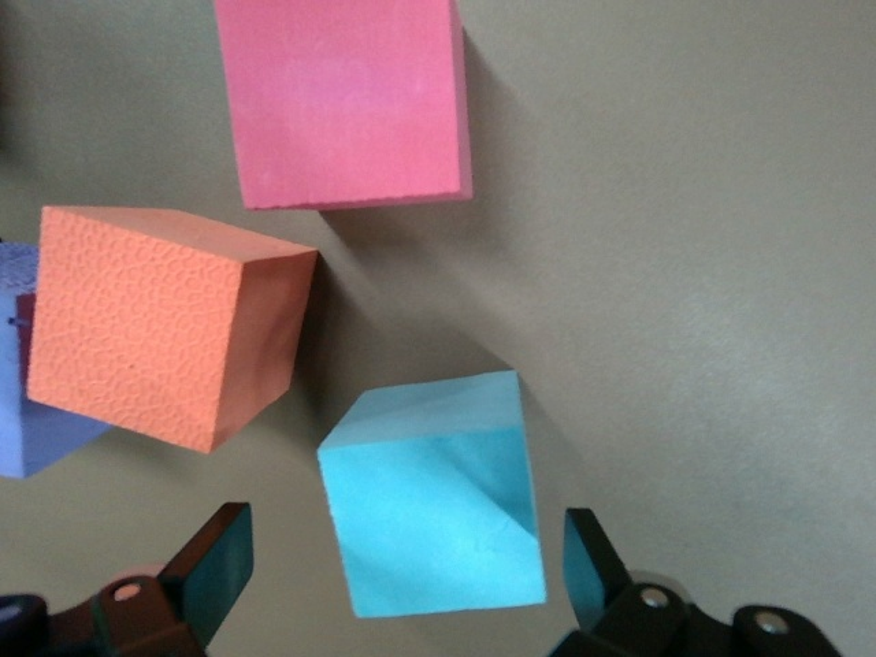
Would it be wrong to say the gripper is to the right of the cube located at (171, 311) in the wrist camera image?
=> no
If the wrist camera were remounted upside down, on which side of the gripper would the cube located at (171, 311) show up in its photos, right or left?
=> right
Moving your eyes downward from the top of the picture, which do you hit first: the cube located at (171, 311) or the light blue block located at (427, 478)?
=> the cube
